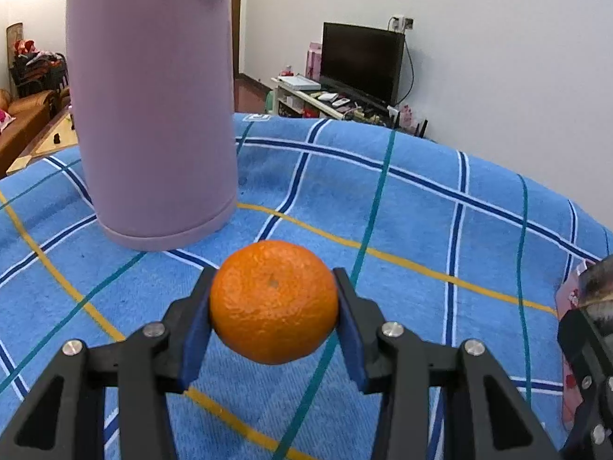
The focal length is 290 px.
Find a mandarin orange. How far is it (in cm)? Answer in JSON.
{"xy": [272, 296], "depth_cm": 8.7}
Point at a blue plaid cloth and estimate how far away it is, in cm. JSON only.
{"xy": [457, 234], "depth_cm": 21.3}
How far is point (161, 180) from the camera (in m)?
0.181
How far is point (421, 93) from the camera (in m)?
1.385
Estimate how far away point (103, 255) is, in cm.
19.5
